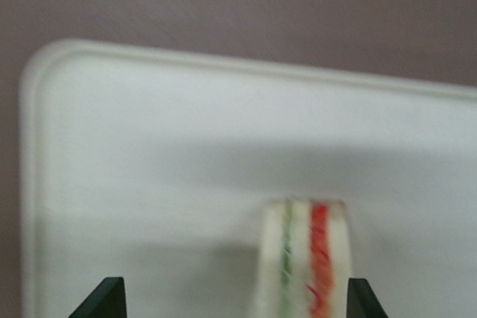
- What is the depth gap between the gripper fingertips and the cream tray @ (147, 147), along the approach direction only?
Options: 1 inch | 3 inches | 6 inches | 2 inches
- 3 inches
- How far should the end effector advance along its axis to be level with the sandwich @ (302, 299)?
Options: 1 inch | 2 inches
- 1 inch
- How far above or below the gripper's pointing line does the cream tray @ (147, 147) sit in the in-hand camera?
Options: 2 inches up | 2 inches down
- 2 inches up
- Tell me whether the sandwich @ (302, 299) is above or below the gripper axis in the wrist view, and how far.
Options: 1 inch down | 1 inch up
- 1 inch down
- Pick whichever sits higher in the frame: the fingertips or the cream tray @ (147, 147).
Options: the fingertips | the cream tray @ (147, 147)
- the cream tray @ (147, 147)
